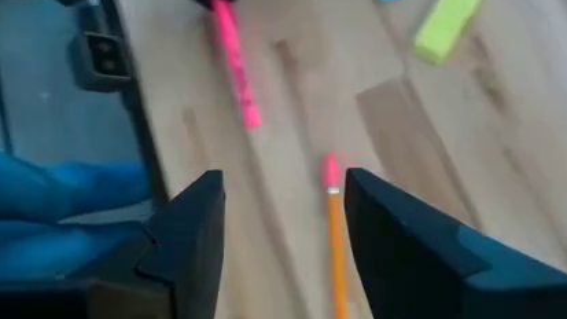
Scanning the photo bottom row first and moving up, which gets encountered later, the pencil at pixel x=330, y=164 or the yellow block at pixel x=457, y=4?
1: the pencil
2: the yellow block
2
Would shifting the gripper slightly rightward, as seen by the camera, bring it nearer to the pencil at pixel x=330, y=164?
1: no
2: yes
2
If the camera were centred on the pencil at pixel x=330, y=164 and should pan to centre the yellow block at pixel x=457, y=4, which pan direction would be an error, right or left?
1: right
2: left
2
Hooking the yellow block at pixel x=457, y=4 and towing it leftward across the picture would take it which way, away from the centre or toward the centre?
1: toward the centre
2: away from the centre
1
With y pointing up, when moving the mouse from the pink pen at pixel x=227, y=25 to the pencil at pixel x=330, y=164, is the vertical offset negative or positive?
1: negative
2: positive
1
